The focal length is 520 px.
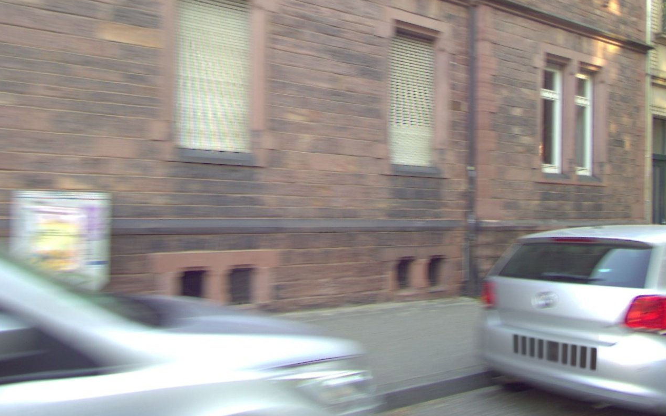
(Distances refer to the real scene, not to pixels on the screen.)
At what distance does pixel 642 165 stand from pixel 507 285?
9.02 m

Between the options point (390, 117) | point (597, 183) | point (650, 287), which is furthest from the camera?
point (597, 183)

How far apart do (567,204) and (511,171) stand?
1.64 m

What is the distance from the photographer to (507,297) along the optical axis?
167 inches

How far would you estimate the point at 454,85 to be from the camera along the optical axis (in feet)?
27.8

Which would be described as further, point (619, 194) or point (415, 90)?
point (619, 194)

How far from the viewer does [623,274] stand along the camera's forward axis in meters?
3.73

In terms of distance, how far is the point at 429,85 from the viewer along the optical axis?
8.40 metres

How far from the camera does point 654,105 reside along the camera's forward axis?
12.0 meters

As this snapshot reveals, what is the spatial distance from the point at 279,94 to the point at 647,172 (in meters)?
9.60

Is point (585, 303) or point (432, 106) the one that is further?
point (432, 106)

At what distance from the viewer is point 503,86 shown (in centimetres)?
876

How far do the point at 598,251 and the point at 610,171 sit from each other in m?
7.71

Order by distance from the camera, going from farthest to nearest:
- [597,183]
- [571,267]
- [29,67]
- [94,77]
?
1. [597,183]
2. [94,77]
3. [29,67]
4. [571,267]

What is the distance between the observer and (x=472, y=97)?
8.48m

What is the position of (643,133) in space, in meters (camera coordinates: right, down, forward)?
(6.60, -1.54, 11.73)

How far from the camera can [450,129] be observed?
8.40 m

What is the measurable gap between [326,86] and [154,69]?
2345mm

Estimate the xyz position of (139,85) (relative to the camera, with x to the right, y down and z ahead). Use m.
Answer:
(-2.15, -1.30, 5.57)

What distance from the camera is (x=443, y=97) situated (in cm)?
833

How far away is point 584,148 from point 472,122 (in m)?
3.43

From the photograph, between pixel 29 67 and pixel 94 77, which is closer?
pixel 29 67

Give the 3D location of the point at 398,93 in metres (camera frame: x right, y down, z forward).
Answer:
(0.98, -1.68, 8.01)
